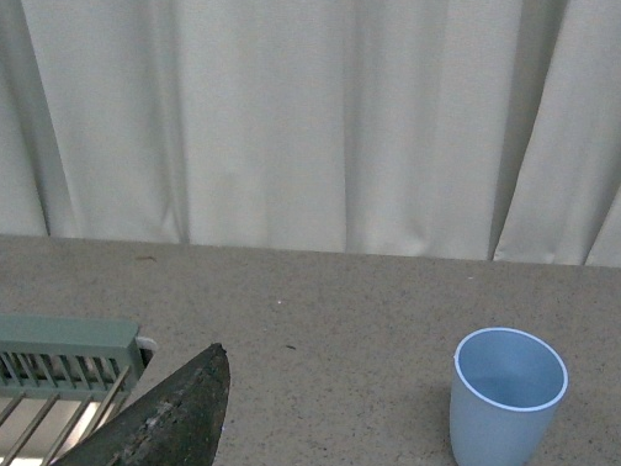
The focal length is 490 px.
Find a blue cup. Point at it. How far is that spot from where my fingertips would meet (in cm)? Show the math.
Where the fingertips would meet: pixel (428, 376), depth ≈ 10.2 cm
Blue cup: pixel (510, 382), depth ≈ 39.2 cm
Forward = object depth − fingertip depth = 39.2 − 10.2 = 29.0 cm
Right of the fingertips ≈ 9.1 cm
Down from the fingertips ≈ 6.6 cm
Straight-line distance = √(forward² + right² + down²) = √(29.0² + 9.1² + 6.6²) = 31.1 cm
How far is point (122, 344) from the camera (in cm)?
45.4
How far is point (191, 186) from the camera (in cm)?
61.2
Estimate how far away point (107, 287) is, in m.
0.561
